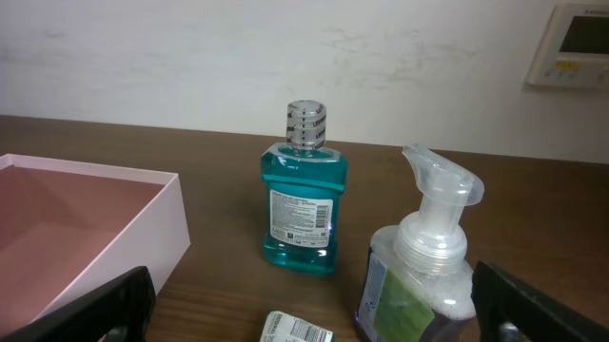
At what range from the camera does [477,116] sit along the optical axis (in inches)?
22.71

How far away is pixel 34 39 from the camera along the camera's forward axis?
23.04 inches

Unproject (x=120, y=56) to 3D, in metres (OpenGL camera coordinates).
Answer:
(-0.348, 0.218, -0.587)

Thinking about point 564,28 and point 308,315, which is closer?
point 308,315

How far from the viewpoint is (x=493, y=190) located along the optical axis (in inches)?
19.29

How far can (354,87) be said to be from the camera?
574 millimetres

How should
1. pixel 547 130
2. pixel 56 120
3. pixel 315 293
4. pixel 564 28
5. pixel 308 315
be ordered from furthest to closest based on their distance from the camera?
1. pixel 56 120
2. pixel 547 130
3. pixel 564 28
4. pixel 315 293
5. pixel 308 315

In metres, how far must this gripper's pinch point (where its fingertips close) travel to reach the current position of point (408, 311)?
0.135

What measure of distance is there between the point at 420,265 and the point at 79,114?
2.446ft

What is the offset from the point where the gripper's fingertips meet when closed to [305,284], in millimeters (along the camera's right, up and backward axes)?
(4, -80, -215)

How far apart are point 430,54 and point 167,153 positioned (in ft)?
1.620

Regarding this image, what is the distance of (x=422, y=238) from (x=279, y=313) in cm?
12.7

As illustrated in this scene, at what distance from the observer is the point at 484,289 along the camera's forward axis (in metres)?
0.087

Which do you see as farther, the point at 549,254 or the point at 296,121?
the point at 549,254

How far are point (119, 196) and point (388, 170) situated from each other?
401 millimetres

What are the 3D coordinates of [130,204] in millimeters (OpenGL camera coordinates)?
(-184, -38, -331)

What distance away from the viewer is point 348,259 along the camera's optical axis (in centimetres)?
34.3

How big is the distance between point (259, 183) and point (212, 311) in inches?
8.82

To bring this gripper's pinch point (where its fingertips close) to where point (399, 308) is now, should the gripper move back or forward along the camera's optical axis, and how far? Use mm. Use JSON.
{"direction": "forward", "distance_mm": 110}

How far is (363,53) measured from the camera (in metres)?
0.543

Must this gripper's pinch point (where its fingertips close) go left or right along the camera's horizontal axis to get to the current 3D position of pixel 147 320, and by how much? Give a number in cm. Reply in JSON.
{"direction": "left", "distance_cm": 4.6}

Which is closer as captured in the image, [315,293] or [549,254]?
[315,293]

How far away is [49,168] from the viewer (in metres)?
0.324

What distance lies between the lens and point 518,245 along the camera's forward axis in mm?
376

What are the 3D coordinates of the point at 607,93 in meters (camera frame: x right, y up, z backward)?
(0.531, 0.133, -0.532)

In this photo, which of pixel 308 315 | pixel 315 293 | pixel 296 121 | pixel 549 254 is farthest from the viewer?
pixel 549 254

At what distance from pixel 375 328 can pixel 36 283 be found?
31.7 centimetres
